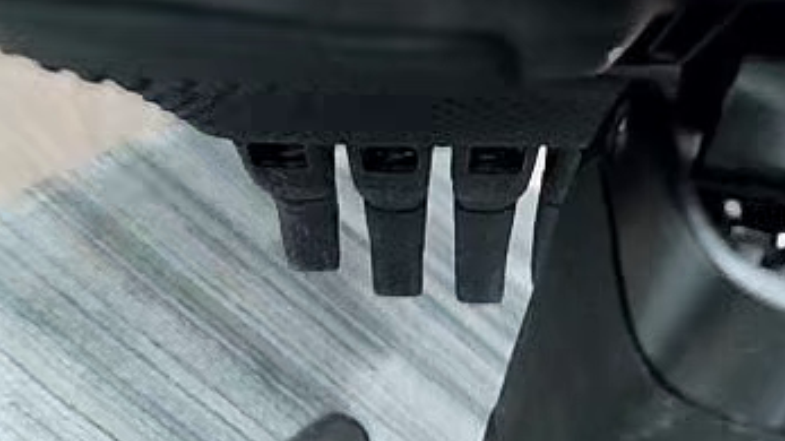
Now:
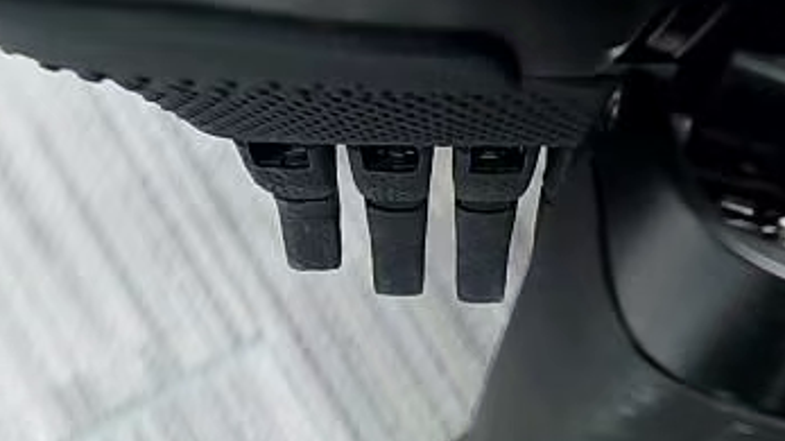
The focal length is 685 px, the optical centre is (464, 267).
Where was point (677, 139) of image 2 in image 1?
on the gripper
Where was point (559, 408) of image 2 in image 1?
on the gripper
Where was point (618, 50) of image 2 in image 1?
on the gripper
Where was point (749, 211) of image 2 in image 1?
on the gripper
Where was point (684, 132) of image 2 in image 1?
on the gripper
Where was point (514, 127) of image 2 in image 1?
on the gripper
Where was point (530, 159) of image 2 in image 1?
on the gripper
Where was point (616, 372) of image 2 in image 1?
on the gripper
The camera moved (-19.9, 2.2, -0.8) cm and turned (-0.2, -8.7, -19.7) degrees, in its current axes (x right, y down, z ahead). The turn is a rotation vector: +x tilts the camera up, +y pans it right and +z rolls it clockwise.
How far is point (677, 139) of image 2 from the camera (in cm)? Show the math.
In image 1: it moves with the camera, so can't triangulate
Estimated depth ≈ 5.9 cm
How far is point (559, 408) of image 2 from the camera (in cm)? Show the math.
In image 1: it moves with the camera, so can't triangulate
Estimated depth ≈ 6.8 cm
